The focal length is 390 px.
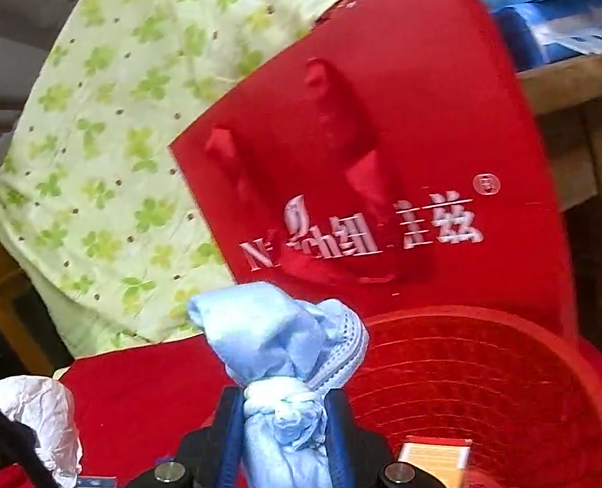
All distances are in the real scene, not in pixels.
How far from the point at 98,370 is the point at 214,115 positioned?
75.7 cm

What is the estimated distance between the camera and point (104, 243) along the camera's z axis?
1.067 metres

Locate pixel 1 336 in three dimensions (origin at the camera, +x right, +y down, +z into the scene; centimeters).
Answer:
(-98.2, 27.3, 97.8)

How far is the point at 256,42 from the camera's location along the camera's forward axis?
62.1cm

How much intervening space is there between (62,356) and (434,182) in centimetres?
135.1

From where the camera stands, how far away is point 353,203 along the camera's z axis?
0.250 metres

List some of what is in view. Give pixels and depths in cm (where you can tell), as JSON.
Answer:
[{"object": "orange box", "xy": [437, 460]}, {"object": "knotted light blue face mask", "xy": [279, 355], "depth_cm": 12.9}, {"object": "red basket", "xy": [529, 374]}, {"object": "white tissue", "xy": [43, 419]}]

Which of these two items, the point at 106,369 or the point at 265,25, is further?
the point at 106,369

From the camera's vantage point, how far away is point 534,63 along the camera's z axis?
0.322 meters

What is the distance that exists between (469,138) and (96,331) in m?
1.254

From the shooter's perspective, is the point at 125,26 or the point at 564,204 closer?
the point at 564,204

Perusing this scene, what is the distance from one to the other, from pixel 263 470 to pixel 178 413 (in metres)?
0.554

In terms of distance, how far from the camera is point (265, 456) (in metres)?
0.104

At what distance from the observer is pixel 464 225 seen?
21.3cm

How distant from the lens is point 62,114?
3.416 ft

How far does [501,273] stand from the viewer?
212mm

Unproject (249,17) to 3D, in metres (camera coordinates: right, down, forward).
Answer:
(-0.085, -0.405, 0.604)
